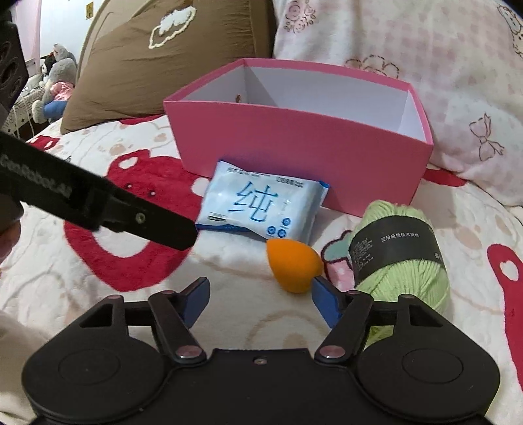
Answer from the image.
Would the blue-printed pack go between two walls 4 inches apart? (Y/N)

Y

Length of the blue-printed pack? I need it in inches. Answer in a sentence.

I make the blue-printed pack about 4.6 inches.

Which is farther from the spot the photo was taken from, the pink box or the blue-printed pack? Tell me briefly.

Farther: the blue-printed pack

